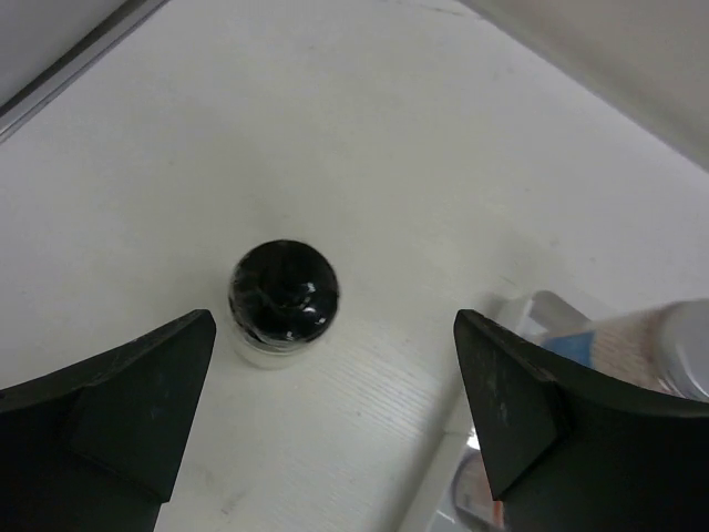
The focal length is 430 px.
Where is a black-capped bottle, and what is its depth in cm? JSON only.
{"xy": [284, 298], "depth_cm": 20.7}
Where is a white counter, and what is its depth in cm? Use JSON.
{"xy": [367, 144], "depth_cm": 39.0}
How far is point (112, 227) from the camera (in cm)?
31.6
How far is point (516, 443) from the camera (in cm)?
9.4
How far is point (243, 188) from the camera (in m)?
0.35
